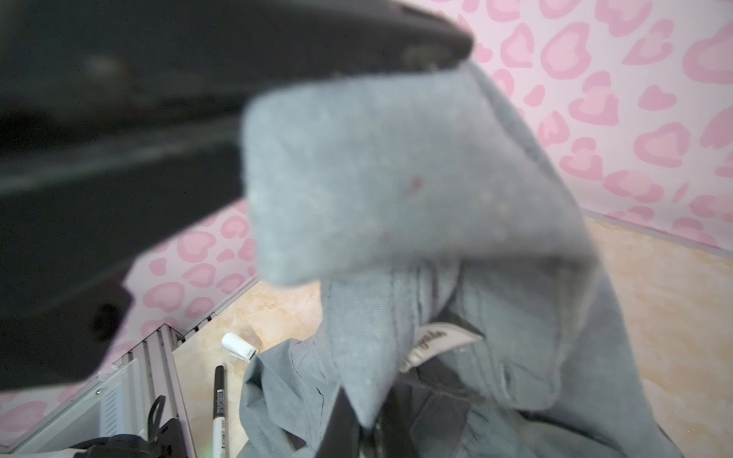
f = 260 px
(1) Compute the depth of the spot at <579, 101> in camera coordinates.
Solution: Estimated at 421 mm.
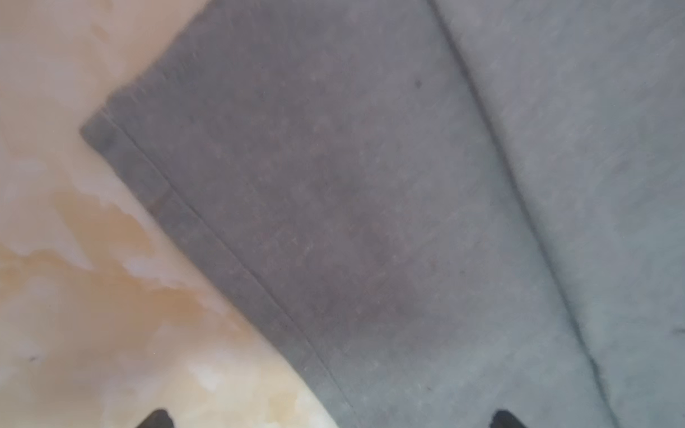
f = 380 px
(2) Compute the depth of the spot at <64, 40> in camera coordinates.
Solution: Estimated at 103 mm.
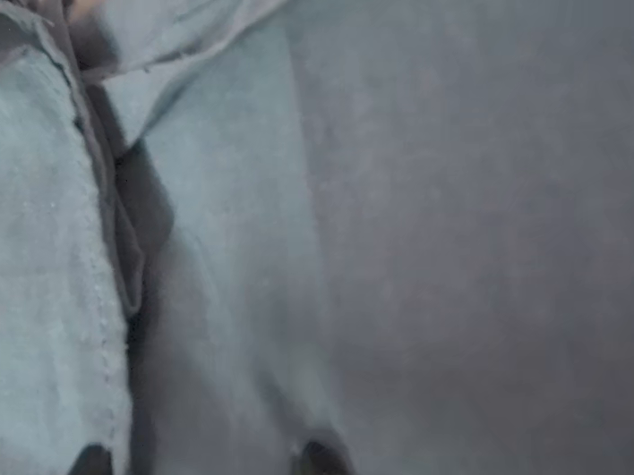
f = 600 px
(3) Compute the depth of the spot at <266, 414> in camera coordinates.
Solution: Estimated at 113 mm.
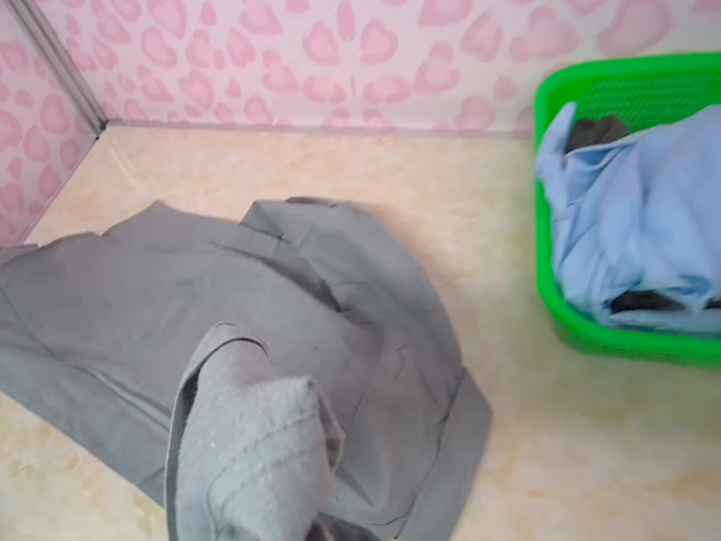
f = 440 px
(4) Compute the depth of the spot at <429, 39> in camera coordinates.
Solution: Estimated at 666 mm.
